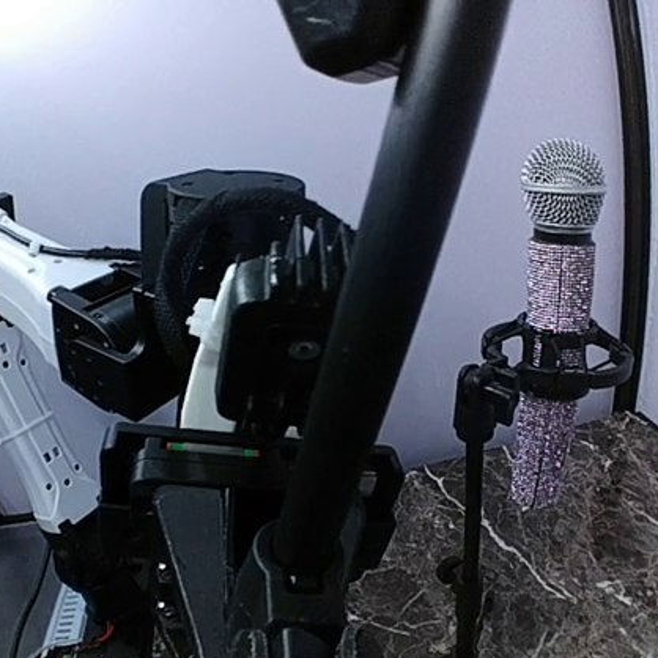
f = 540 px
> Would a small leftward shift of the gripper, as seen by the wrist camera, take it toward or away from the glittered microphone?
Away from
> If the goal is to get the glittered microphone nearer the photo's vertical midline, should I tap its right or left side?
Right
